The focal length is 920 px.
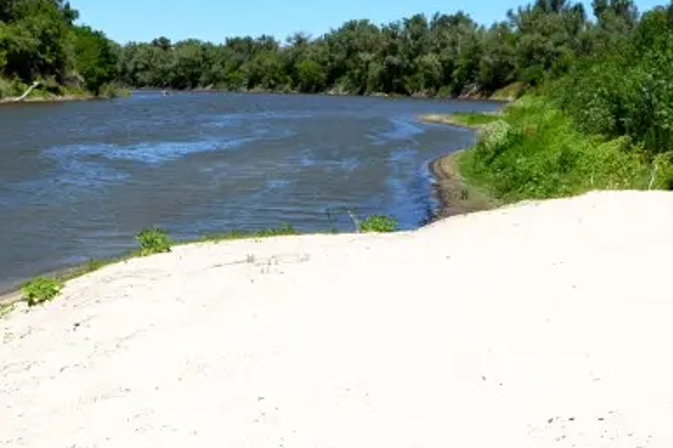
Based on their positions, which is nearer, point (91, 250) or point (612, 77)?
point (91, 250)

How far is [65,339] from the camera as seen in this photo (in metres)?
10.5

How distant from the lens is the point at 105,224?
2418cm

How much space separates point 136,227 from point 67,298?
35.5ft

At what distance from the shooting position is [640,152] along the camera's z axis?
76.2 ft

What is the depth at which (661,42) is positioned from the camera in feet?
98.8

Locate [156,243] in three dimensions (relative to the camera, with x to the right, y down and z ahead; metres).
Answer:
(-3.31, 0.35, 16.64)

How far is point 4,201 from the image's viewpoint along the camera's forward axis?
27413mm

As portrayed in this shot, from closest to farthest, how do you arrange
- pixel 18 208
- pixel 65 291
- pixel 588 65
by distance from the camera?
pixel 65 291
pixel 18 208
pixel 588 65

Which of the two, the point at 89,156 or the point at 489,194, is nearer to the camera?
the point at 489,194

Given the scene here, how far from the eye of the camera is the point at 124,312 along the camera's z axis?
1110 cm

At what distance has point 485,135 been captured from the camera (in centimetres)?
4182

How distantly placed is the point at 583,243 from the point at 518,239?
102cm

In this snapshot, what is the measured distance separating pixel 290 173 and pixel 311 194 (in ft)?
20.9

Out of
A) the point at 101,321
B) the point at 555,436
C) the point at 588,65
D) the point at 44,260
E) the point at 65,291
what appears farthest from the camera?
the point at 588,65

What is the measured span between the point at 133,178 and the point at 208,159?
8277 mm

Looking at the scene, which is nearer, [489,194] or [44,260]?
[44,260]

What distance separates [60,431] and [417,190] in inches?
1012

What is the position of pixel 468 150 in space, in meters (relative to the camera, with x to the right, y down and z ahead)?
(6.12, -3.50, 44.15)

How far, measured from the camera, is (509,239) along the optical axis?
1126 cm

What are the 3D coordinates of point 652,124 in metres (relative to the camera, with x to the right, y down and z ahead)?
(7.80, -2.52, 23.80)

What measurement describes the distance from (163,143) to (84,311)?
129 ft

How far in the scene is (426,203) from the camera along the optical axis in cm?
2904
